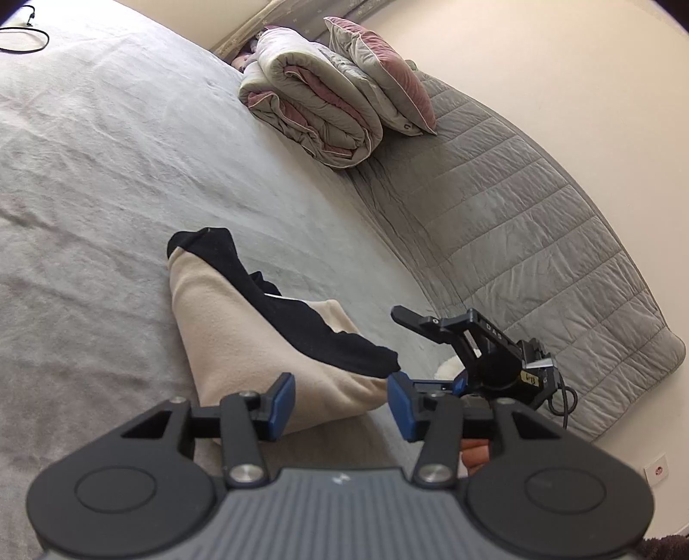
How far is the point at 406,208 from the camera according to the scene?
1.023m

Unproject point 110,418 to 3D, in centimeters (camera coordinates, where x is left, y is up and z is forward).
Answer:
(13.8, -6.9, 14.9)

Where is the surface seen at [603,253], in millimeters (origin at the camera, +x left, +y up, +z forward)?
(-762, 147, 690)

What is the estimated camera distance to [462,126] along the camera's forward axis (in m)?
1.031

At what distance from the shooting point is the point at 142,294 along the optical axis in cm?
22.6

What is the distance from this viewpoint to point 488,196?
910 mm

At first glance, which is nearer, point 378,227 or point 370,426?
point 370,426

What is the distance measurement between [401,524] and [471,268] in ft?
2.990

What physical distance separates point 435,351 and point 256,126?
72.0 centimetres

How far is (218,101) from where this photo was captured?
637 millimetres

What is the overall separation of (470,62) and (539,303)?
1.217 meters

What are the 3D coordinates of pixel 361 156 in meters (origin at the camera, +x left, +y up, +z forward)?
(-0.076, 0.511, 1.032)

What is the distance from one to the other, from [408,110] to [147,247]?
3.457 feet

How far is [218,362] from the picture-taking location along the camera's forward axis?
0.654 feet

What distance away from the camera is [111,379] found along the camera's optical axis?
0.544ft

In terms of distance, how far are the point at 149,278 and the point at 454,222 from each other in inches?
35.32

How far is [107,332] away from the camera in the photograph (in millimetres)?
181

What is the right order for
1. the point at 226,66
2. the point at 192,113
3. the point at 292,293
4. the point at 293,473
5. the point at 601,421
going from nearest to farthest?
the point at 293,473 < the point at 292,293 < the point at 192,113 < the point at 601,421 < the point at 226,66

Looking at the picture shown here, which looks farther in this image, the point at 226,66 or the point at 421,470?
the point at 226,66

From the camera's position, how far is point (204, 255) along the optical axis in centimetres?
24.0

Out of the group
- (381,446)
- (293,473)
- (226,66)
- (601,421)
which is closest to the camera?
(293,473)

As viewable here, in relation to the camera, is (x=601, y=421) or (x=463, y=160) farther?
(x=463, y=160)

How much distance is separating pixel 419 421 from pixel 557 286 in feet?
2.849
